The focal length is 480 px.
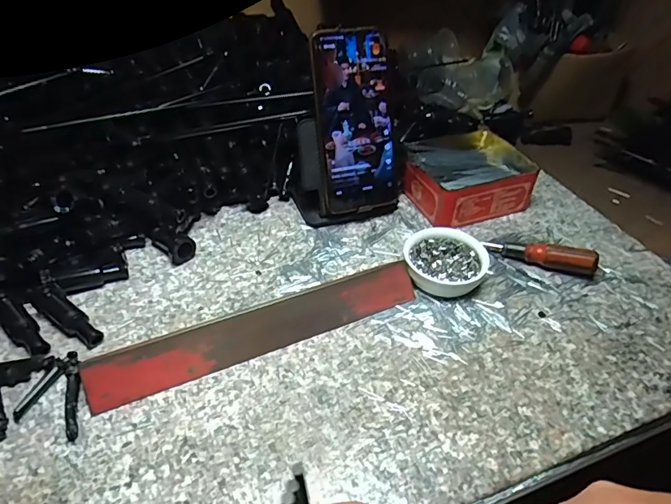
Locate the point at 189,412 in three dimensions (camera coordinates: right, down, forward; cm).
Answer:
(-10.0, 11.0, 33.0)

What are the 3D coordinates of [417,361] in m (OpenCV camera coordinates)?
(0.063, 0.084, 0.369)

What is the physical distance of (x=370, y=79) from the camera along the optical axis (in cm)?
46.0

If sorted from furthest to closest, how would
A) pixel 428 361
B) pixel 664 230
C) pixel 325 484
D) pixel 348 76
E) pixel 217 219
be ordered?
pixel 664 230 > pixel 217 219 > pixel 348 76 > pixel 428 361 > pixel 325 484

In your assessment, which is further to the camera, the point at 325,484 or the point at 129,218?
the point at 129,218

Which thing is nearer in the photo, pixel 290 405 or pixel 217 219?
pixel 290 405

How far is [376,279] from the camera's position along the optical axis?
413 mm

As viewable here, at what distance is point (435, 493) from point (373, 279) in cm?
17.3

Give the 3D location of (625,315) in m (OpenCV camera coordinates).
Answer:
(0.249, 0.054, 0.413)

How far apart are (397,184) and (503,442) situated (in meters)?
0.27

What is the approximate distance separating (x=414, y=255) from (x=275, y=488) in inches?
8.98

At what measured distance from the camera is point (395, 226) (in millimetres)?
501

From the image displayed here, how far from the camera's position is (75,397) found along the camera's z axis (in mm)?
332

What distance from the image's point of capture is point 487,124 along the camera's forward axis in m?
0.69

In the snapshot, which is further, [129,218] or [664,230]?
[664,230]

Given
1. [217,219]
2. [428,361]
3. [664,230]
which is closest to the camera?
[428,361]

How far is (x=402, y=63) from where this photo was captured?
69.5cm

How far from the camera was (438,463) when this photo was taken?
308mm

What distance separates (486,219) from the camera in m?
0.51

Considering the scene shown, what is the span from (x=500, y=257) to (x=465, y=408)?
0.17m

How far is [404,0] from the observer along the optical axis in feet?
2.29

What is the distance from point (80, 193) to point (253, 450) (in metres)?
0.29

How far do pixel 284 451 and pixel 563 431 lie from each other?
0.622ft
